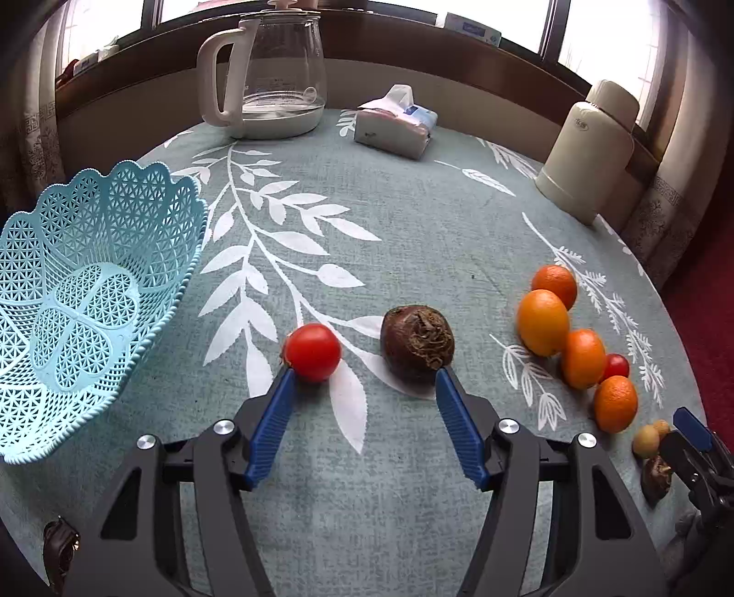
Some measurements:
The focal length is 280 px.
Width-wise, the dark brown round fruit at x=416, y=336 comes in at 1.5 inches.
